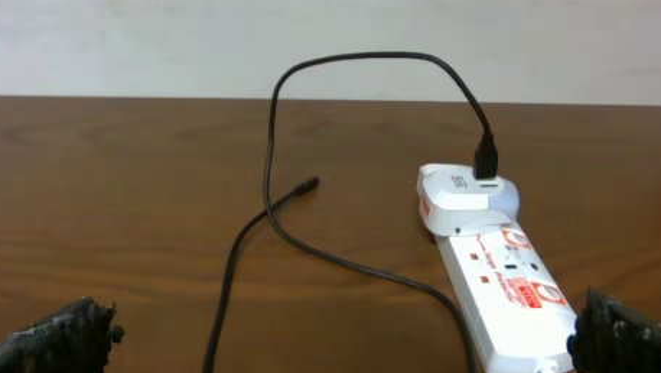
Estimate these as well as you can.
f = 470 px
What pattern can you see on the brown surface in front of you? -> The brown surface has a wood-grain pattern.
Measure how far the white elongated power strip seen at (510, 294) and the white adapter seen at (465, 197) are from each other. Report lengths in cm. -> About 7cm.
How far from the camera would you say the white adapter seen at (465, 197) is (cm)? -> About 33cm.
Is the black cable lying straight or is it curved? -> The black cable is curved, looping up and crossing over itself.
is the camera less than 50cm away from the spot at (396, 346) -> Yes.
Estimate depth: the white elongated power strip seen at (510, 294). Report lengths in cm. -> About 30cm.
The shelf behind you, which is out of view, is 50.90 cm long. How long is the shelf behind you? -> The shelf behind me is 50.90 cm long.
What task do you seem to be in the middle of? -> It looks like a task of plugging in or unplugging a charging cable, though the photo alone doesn't show which.
